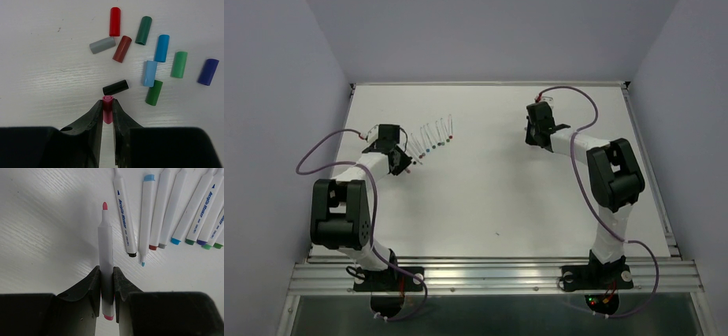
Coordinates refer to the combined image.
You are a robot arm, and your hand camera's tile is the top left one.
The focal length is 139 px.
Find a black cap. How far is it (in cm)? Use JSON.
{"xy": [115, 86], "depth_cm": 16.6}
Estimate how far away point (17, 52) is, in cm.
17.7
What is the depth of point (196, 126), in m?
0.171
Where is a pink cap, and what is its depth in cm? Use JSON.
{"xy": [107, 100], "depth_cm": 14.5}
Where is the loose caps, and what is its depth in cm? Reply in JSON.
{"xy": [150, 73], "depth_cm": 16.1}
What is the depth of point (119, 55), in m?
0.163
